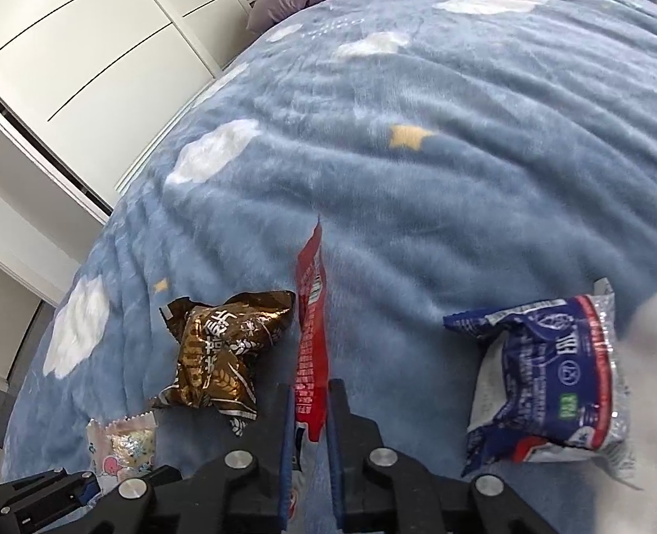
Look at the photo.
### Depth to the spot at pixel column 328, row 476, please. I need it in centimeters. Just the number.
13.1

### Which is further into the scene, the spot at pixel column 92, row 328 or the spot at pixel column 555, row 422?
spot at pixel column 92, row 328

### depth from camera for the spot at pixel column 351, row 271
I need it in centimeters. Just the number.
18.4

